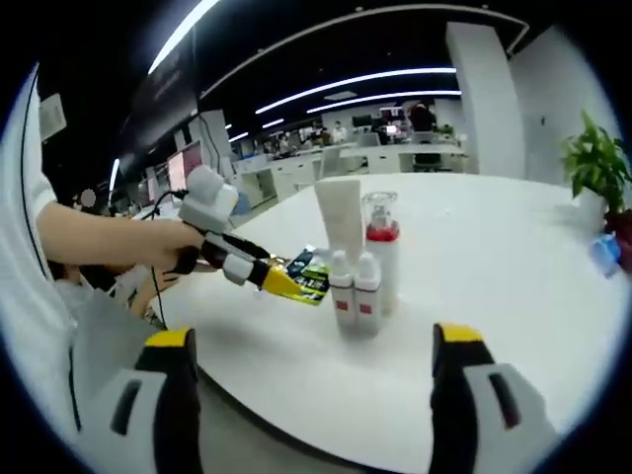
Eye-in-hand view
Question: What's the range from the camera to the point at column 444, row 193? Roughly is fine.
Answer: about 64 cm

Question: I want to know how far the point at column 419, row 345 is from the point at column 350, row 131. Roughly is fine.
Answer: about 549 cm

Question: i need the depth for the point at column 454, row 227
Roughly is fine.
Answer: about 42 cm

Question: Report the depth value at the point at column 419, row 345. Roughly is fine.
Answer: about 21 cm

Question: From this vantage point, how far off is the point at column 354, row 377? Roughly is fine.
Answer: about 19 cm

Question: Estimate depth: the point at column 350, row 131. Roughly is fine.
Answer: about 484 cm

